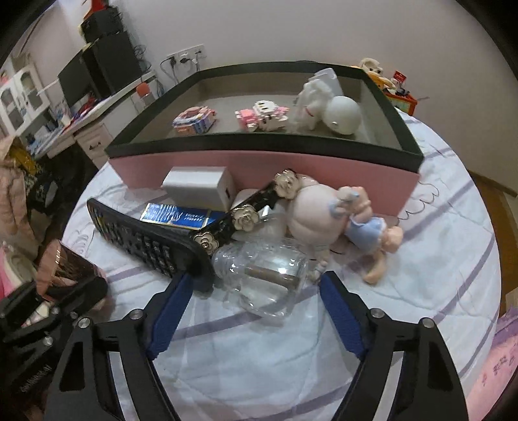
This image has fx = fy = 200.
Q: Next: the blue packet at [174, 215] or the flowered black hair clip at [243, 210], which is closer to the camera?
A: The flowered black hair clip.
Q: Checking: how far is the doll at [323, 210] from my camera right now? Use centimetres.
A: 10.5 cm.
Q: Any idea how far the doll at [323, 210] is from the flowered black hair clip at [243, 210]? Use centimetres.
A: 4.4 cm.
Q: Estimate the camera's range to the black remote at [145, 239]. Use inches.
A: 4.5 in.
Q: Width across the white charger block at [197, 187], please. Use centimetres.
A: 3.2 cm.
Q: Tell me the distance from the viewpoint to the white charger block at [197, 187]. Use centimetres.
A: 13.5 cm.
